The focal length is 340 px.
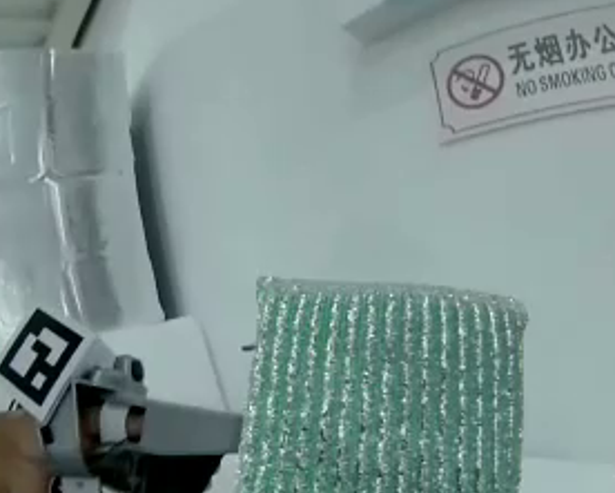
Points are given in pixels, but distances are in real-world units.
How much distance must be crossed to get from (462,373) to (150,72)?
3.502 ft

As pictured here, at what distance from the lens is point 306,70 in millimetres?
530

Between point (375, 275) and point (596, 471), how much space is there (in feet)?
1.162

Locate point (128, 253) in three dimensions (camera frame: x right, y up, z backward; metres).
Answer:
(-0.390, 0.001, -0.728)

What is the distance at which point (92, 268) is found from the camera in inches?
26.18

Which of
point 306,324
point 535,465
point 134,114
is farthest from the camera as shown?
point 134,114

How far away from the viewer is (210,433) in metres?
0.183

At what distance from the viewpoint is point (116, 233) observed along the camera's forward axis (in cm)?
72.2

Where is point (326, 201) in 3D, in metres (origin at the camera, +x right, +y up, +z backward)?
(0.027, 0.065, -0.504)

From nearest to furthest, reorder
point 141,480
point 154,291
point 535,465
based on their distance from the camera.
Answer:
point 141,480
point 535,465
point 154,291

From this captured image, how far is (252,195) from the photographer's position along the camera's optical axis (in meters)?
0.614

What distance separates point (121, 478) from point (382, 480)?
0.716ft

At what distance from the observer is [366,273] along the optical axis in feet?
1.493

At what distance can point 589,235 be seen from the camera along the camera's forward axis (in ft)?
0.878

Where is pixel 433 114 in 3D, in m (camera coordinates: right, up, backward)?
(0.142, 0.162, -0.391)

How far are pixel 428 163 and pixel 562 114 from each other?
156mm

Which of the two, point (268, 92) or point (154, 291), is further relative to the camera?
point (154, 291)

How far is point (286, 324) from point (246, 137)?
58.4cm

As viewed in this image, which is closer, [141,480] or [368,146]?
[141,480]

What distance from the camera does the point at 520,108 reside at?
32.1cm

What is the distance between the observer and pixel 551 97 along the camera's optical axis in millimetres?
299

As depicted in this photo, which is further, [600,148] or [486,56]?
[486,56]

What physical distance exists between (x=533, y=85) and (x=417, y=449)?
1.279 feet
